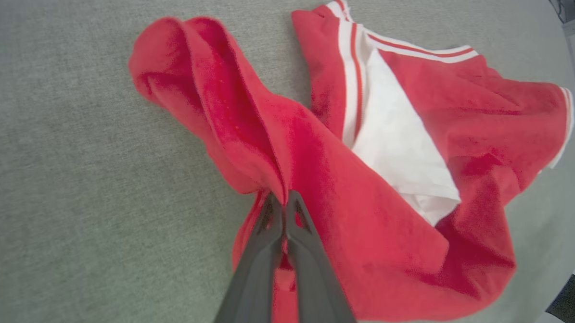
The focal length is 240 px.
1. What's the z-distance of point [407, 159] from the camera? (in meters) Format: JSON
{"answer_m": 0.165}
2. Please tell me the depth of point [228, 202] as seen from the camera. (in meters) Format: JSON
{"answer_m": 0.154}
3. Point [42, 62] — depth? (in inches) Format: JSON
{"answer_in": 5.0}
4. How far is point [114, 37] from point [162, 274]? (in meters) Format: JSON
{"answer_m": 0.150}
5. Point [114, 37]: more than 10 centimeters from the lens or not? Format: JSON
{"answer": true}
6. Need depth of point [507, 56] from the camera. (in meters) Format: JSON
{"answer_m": 0.303}
